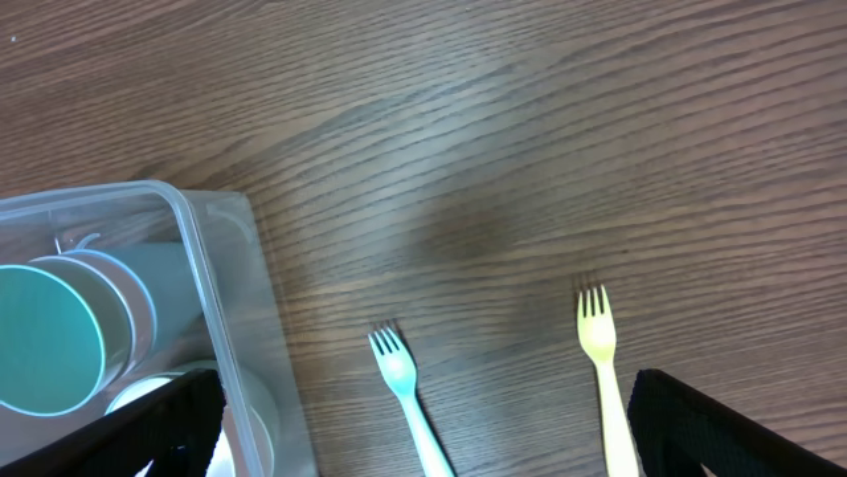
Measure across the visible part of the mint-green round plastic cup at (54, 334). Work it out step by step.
True span: about 6.9 cm
Edge pixels: (54, 276), (54, 415)
Span in the image = 415 - 276 = 139 px
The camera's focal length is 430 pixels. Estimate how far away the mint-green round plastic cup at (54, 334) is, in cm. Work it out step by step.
Distance = focal length * true span / span in the image = 430 * 6.9 / 139 = 21.3 cm
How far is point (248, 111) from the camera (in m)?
0.302
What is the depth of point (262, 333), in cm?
32.6
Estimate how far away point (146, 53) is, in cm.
30.1
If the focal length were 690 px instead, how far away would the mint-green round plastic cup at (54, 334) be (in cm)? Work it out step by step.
Distance = focal length * true span / span in the image = 690 * 6.9 / 139 = 34.3 cm
